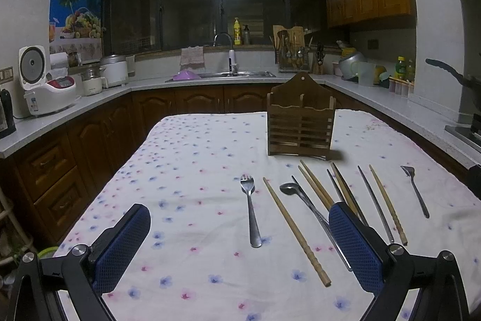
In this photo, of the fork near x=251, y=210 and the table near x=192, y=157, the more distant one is the table.
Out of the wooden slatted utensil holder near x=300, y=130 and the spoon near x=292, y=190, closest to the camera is the spoon.
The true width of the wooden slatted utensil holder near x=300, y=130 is 144 mm.
